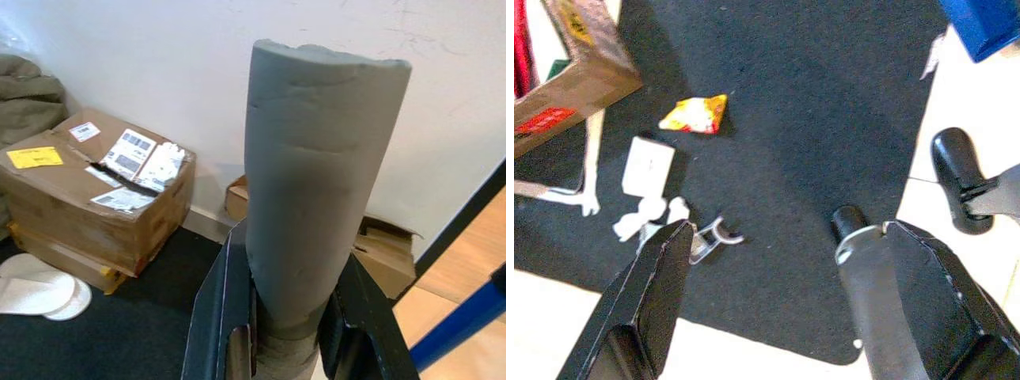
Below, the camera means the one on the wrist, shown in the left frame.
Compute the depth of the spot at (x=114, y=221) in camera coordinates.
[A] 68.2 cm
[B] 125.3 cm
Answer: [A]
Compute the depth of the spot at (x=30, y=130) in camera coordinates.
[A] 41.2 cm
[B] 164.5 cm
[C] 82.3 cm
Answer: [C]
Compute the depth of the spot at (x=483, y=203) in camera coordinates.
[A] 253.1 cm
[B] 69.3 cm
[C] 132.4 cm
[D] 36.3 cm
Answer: [B]
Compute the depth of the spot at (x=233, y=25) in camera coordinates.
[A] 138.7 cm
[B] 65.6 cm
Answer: [B]
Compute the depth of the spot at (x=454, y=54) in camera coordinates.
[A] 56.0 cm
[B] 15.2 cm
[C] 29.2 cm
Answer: [A]
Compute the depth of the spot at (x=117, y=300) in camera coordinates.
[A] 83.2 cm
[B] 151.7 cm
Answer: [A]
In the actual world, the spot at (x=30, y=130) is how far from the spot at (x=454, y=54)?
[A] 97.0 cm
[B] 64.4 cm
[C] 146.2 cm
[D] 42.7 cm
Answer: [A]
